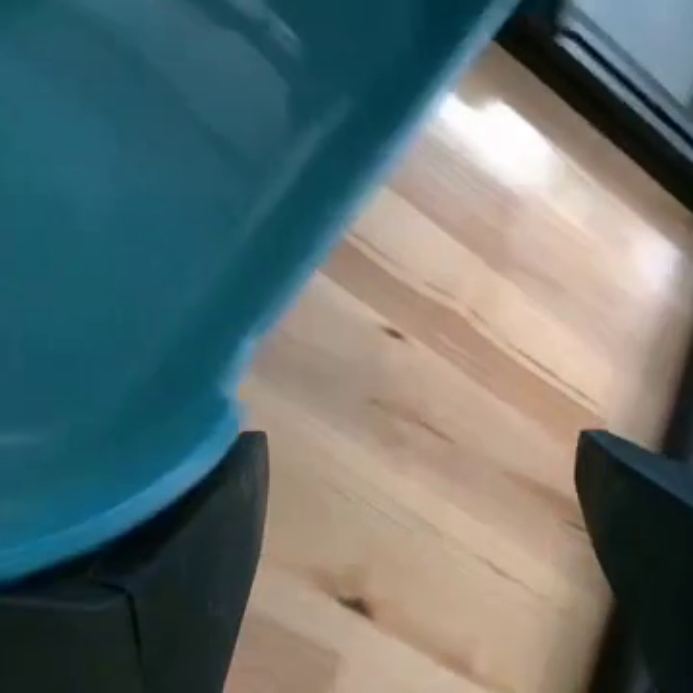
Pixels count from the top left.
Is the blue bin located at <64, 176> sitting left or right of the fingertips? Looks like left.
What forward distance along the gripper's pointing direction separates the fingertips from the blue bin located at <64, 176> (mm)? It's 80 millimeters.
